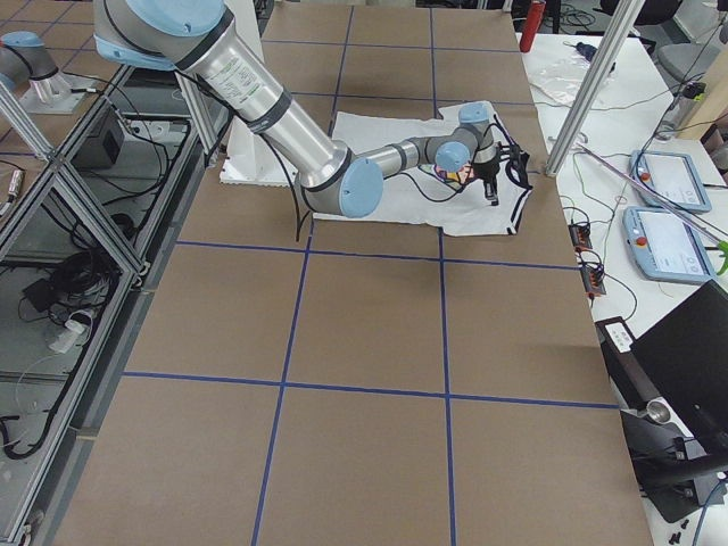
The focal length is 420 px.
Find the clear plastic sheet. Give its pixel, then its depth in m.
(561, 82), 1.960 m
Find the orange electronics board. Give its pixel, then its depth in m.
(581, 238), 1.380 m
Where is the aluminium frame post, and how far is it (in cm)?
(623, 24), 101.8 cm
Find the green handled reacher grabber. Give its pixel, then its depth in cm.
(724, 245), 129.3 cm
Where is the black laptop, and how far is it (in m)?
(683, 355), 0.879 m
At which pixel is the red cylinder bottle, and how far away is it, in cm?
(535, 18), 197.6 cm
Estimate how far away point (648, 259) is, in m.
1.333
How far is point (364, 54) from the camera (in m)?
1.899
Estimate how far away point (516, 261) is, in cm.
123.9
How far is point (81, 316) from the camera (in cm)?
188.7
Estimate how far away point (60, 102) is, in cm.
169.6
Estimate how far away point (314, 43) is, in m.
1.959
